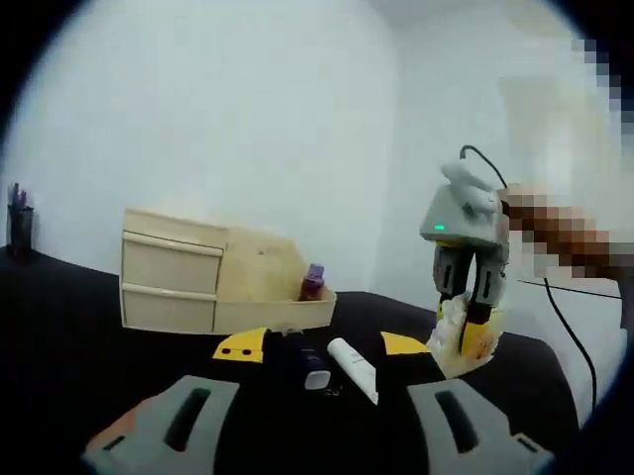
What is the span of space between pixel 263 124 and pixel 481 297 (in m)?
0.541

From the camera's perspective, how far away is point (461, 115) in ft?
1.798

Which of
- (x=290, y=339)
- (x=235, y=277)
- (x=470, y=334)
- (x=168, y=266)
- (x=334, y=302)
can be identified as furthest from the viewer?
(x=334, y=302)

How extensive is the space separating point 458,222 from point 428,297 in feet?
1.887

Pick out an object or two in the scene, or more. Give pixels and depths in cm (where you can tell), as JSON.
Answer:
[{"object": "black table", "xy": [59, 336]}, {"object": "white tube", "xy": [353, 369], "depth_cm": 20.8}, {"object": "white crinkled packet", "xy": [455, 333], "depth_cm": 16.8}, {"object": "dark blue bottle", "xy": [313, 366], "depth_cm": 18.5}, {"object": "dark pen holder", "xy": [20, 226]}, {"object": "purple bottle", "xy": [313, 281], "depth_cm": 37.0}]

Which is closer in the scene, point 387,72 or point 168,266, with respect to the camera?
point 168,266

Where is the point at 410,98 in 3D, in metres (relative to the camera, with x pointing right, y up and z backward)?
(0.395, 0.614, -0.712)

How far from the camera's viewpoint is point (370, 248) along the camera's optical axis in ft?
2.492

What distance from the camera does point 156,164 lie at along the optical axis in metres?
0.310

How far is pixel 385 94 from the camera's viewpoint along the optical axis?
738 mm

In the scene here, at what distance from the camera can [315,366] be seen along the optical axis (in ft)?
0.607

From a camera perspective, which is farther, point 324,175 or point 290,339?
point 324,175

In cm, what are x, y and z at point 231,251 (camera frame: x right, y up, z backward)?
(-16.7, -2.6, -36.5)

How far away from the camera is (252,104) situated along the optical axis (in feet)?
1.375

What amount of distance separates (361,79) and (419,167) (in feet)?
1.369

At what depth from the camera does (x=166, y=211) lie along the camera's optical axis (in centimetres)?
34.3

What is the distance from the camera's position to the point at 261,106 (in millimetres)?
434

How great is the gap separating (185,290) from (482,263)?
329 mm
